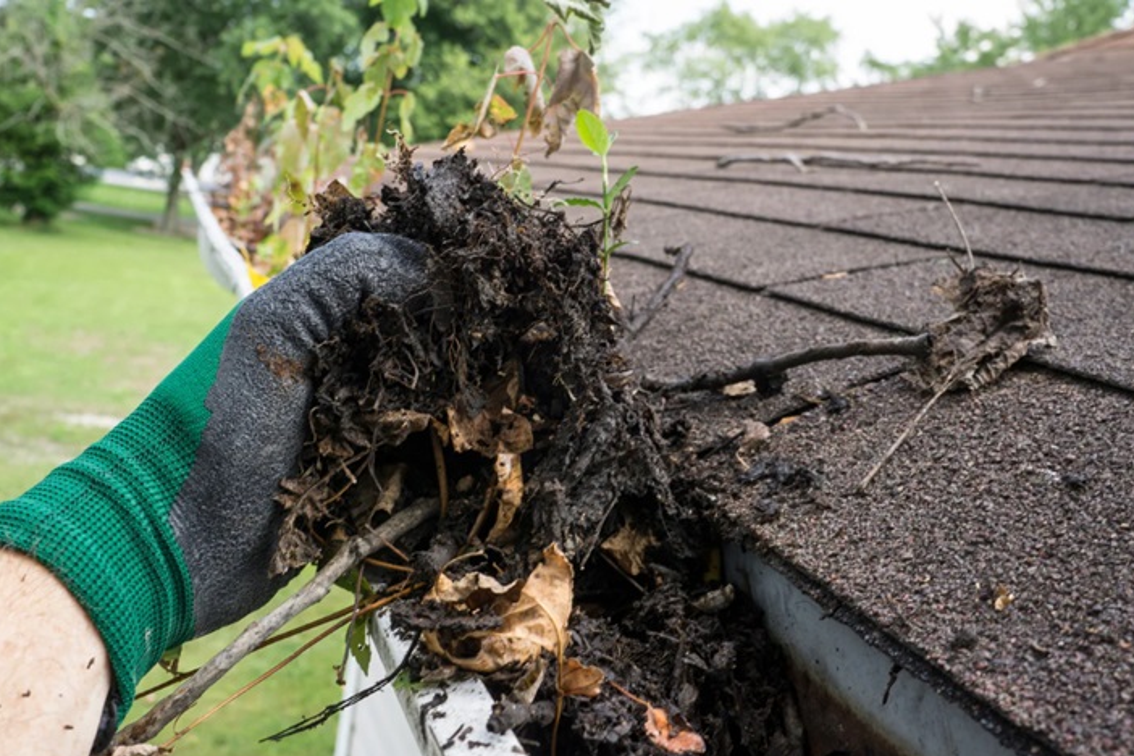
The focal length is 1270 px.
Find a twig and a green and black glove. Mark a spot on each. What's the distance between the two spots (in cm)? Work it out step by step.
Twig: pixel (275, 622), depth ≈ 48.7 cm
Green and black glove: pixel (201, 467), depth ≈ 50.0 cm
Gap across the image ≈ 6.7 cm
Depth gap = 50.0 - 48.7 = 1.3 cm
Distance = √(gap across the image² + depth gap²) = √(6.7² + 1.3²) = 6.8 cm
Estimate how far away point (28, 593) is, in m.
0.467
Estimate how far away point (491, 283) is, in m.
0.497
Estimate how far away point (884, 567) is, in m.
0.438
